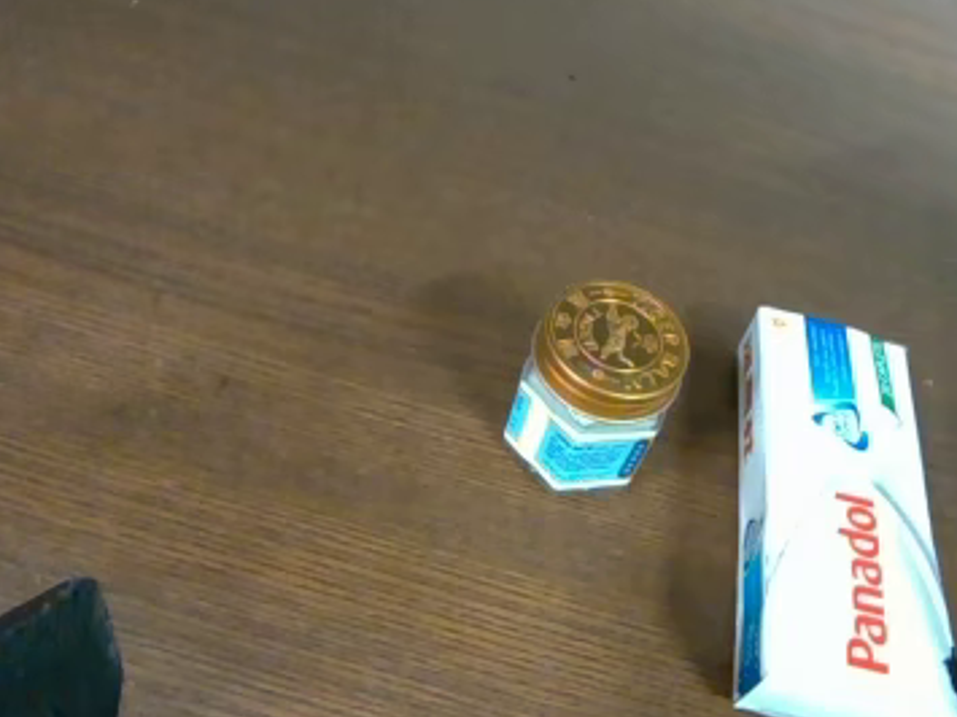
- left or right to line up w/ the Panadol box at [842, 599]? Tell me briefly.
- Right, I think.
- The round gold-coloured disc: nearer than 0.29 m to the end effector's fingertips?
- yes
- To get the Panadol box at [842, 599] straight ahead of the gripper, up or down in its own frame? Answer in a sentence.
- Shift down.
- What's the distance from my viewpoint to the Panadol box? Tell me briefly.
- Roughly 0.217 m from the viewpoint.
